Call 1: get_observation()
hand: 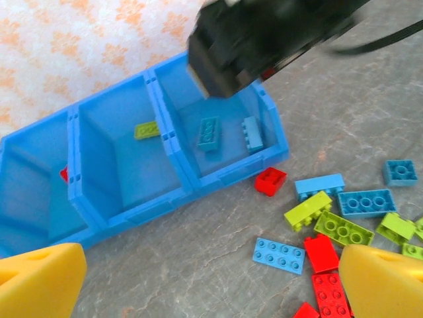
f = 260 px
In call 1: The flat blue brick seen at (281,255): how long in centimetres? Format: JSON {"answer_cm": 6.4}
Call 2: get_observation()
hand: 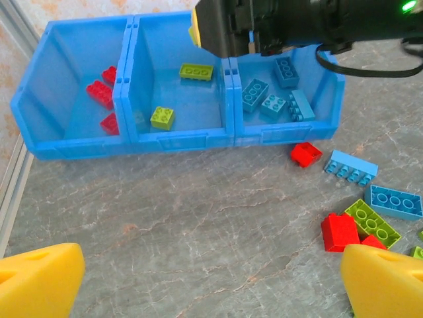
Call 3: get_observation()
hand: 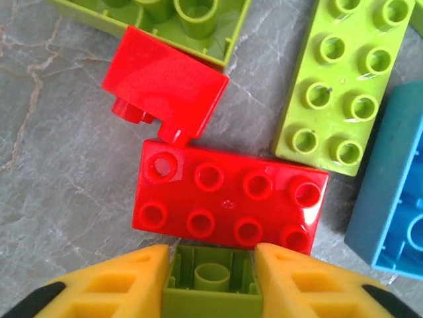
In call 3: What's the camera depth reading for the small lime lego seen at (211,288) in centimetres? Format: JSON {"answer_cm": 8.4}
